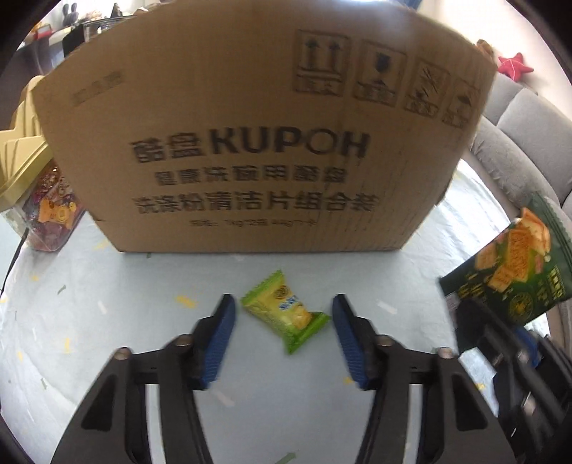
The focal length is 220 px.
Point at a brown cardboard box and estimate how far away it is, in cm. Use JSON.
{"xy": [213, 124], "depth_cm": 7.2}
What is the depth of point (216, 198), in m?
0.105
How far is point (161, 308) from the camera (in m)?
0.126
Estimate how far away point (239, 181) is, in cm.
9.7
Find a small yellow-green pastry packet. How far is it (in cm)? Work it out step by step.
Position in the image: (271, 300)
Endpoints: (259, 283), (310, 336)
Size in pixels = √((310 − 259)² + (336 − 283)²) = 74 px
Real size ≈ 4.2 cm
Distance from the camera = focal length × real size / size in pixels = 220 × 4.2 / 74 = 12.5 cm
